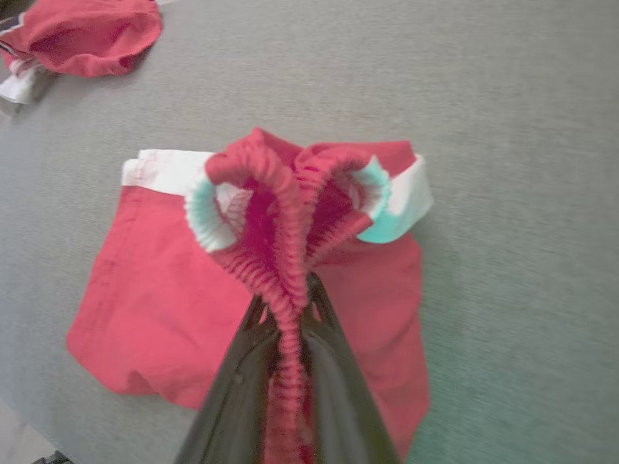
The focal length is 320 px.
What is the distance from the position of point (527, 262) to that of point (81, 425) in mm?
313

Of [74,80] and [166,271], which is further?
[74,80]

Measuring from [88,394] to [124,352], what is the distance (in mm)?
74

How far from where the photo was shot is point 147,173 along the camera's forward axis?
9.49 inches

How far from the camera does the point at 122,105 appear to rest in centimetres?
31.2

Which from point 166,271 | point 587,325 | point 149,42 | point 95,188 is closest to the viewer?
point 587,325

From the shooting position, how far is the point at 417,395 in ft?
0.473

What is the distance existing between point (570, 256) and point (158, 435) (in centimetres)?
25.4

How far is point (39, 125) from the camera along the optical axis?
0.361m

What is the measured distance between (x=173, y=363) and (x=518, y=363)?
0.577ft

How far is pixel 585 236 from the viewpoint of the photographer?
6.10 inches

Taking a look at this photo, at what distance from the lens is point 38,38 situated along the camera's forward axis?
312 millimetres

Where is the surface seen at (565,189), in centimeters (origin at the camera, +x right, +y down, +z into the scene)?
(12.6, -2.1, 16.5)

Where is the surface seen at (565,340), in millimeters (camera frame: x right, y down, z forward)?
(114, 48, 142)

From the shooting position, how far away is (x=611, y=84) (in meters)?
0.181

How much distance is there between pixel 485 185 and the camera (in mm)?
176

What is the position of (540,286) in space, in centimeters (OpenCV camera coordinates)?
(10.7, 2.6, 15.2)

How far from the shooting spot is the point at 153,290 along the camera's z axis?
0.653ft

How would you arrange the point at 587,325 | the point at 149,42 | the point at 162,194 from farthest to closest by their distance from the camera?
the point at 149,42 > the point at 162,194 > the point at 587,325

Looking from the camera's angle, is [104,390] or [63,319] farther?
[63,319]

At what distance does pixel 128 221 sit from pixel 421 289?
212 mm

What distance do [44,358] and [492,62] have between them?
1.310 feet
